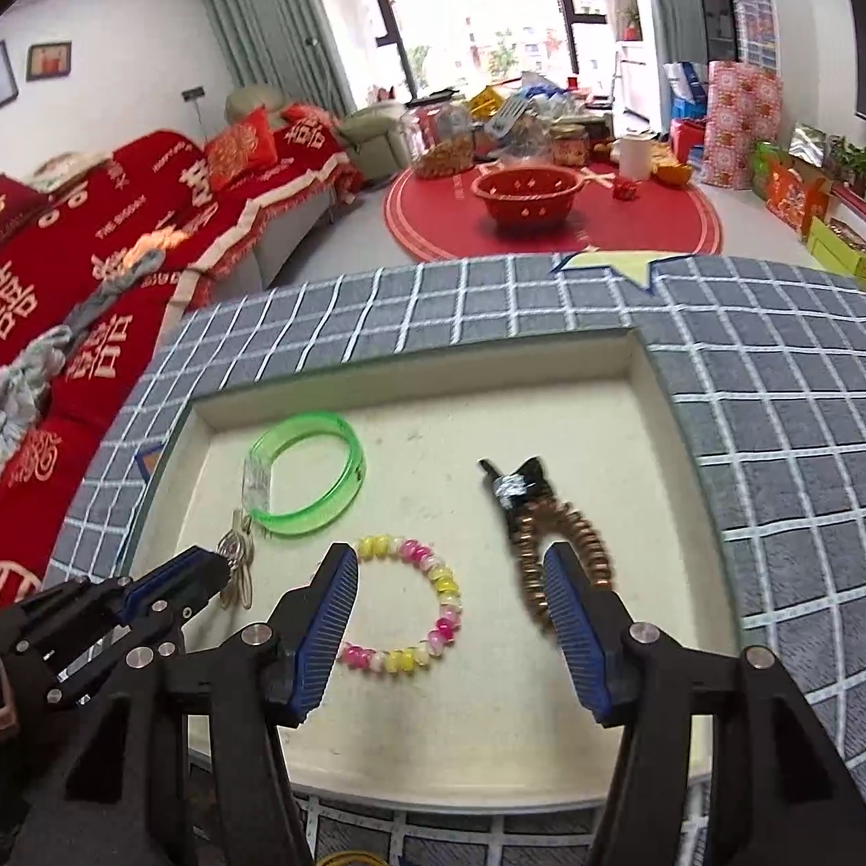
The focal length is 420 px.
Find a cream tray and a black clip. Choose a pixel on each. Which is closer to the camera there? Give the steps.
Cream tray: at (419, 365), depth ≈ 22.7 cm
Black clip: at (529, 480), depth ≈ 17.6 cm
Depths: 17.6 < 22.7
Closer to the camera: black clip
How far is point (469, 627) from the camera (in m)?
0.163
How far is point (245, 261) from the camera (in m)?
1.122
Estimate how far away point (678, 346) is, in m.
0.235
